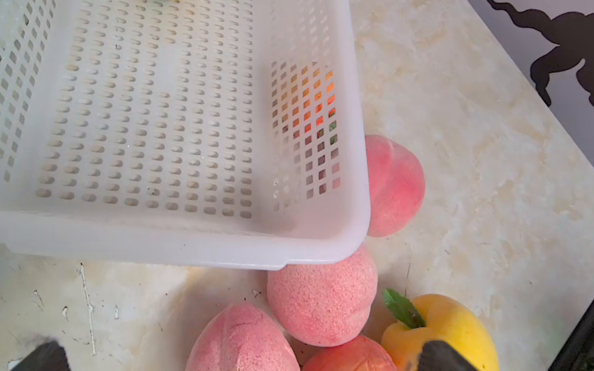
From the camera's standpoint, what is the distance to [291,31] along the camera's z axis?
346 millimetres

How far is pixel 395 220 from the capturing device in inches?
12.86

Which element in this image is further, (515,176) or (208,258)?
(515,176)

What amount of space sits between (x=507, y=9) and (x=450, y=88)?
23.5 cm

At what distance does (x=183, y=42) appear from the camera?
13.41 inches

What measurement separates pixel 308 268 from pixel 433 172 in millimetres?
243

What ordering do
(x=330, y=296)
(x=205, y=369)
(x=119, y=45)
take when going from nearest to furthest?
(x=205, y=369)
(x=330, y=296)
(x=119, y=45)

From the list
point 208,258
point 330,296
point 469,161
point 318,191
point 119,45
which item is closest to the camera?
point 208,258

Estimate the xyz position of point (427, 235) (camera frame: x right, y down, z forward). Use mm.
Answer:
(128, 45, 414)

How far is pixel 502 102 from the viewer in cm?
54.5

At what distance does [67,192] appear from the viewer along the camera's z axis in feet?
0.85

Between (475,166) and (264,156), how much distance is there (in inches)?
10.68

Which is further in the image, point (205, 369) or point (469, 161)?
point (469, 161)

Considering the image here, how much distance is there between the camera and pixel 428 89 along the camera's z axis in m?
0.49

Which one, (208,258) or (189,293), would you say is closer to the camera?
(208,258)

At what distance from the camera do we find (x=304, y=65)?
322 mm

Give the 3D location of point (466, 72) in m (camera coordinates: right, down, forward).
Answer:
(0.220, -0.144, 0.533)

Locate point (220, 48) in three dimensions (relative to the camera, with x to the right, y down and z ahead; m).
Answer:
(-0.077, -0.128, 0.357)

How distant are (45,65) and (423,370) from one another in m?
0.31

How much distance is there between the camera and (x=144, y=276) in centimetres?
27.5

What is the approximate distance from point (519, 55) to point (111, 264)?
0.67 meters

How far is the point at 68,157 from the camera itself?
10.44 inches

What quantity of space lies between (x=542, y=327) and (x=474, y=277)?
8.8cm
